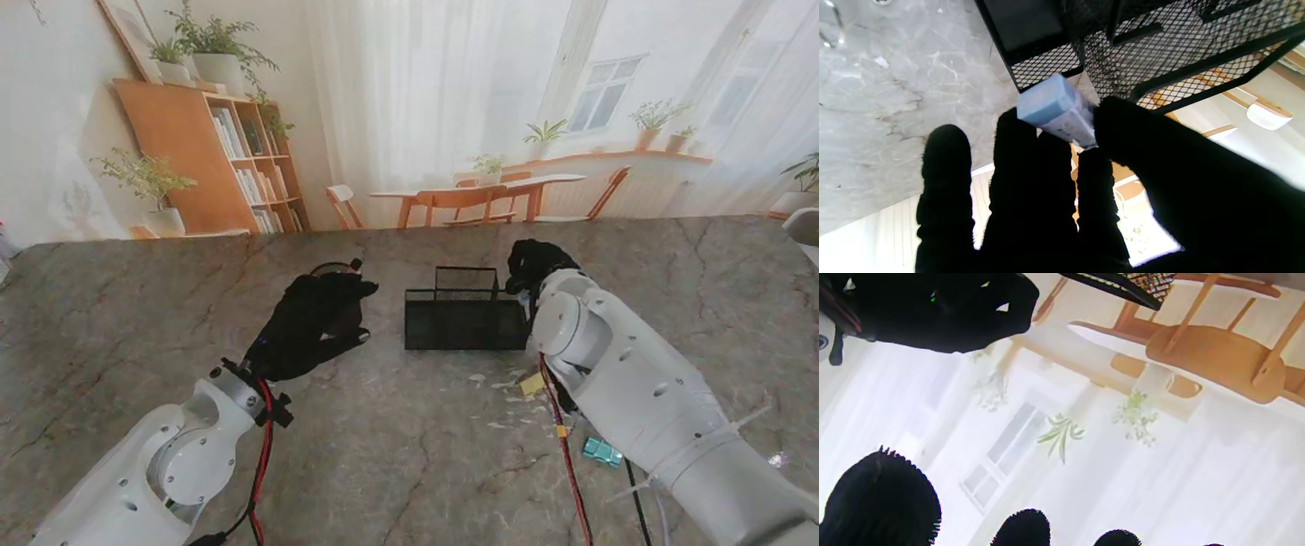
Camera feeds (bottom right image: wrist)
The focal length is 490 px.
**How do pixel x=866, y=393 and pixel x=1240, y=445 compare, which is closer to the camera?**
pixel x=1240, y=445

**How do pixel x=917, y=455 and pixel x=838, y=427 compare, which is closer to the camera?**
pixel x=917, y=455

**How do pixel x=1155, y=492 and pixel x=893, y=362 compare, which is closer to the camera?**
pixel x=1155, y=492

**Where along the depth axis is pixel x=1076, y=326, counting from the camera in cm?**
69 cm

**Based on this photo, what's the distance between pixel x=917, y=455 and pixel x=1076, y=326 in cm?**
34 cm

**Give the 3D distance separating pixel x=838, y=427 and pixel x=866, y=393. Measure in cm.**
9 cm

